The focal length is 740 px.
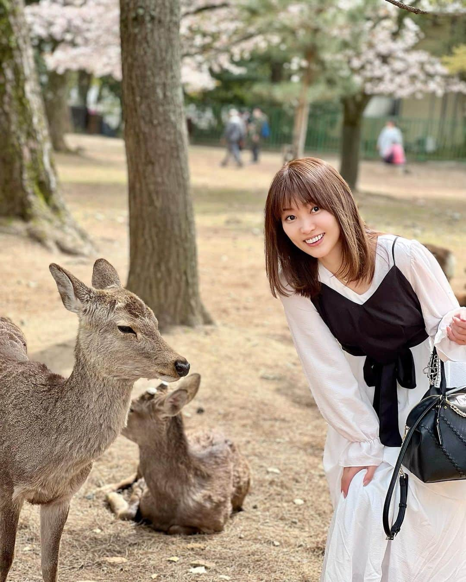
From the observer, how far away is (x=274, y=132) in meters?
33.6

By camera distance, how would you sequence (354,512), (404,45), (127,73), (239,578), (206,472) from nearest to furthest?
(354,512) < (239,578) < (206,472) < (127,73) < (404,45)

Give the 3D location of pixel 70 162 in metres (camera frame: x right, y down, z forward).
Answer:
(-4.66, -3.68, 21.17)

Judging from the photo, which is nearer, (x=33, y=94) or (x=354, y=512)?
(x=354, y=512)

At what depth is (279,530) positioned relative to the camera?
3912 mm

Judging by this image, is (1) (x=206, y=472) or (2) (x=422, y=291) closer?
(2) (x=422, y=291)

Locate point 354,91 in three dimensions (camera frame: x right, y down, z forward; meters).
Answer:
(2.69, -4.41, 16.30)

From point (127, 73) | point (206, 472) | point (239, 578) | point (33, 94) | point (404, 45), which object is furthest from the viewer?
point (404, 45)

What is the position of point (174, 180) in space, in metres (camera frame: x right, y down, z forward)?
(-0.49, -0.94, 6.24)

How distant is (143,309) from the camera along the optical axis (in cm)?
290

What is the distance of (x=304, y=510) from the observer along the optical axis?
4172mm

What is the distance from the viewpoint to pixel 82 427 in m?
2.87

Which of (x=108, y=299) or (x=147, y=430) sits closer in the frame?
(x=108, y=299)

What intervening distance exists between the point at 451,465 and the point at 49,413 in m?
1.53

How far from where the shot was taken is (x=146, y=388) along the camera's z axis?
18.0ft

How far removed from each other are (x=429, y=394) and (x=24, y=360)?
5.66ft

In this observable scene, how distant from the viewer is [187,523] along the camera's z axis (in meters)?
3.87

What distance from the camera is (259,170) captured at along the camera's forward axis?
23812 mm

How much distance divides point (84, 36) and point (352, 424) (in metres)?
19.8

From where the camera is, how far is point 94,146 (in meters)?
27.7

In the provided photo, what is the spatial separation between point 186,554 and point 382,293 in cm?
170

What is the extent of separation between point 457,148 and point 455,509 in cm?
3083

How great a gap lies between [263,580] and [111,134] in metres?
34.1
